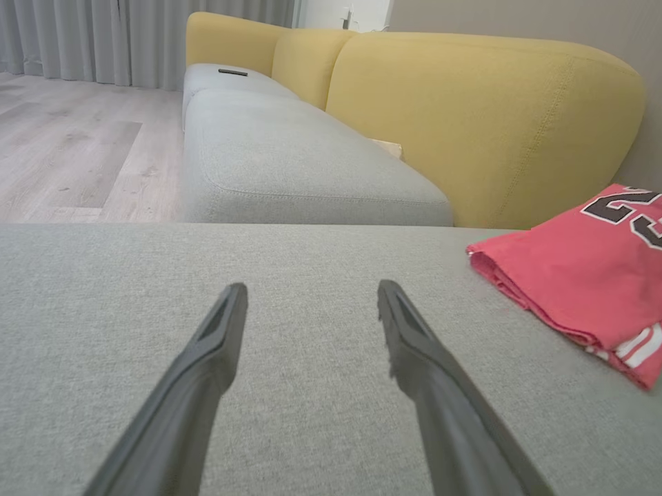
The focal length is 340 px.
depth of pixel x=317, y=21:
2.583 m
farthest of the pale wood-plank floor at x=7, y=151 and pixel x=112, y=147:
pixel x=112, y=147
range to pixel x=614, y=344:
0.279 m
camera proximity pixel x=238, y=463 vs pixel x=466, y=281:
pixel x=238, y=463
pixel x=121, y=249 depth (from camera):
0.294 m
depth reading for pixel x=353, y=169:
0.721 m
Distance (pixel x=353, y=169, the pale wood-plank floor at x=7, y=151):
1.528 m
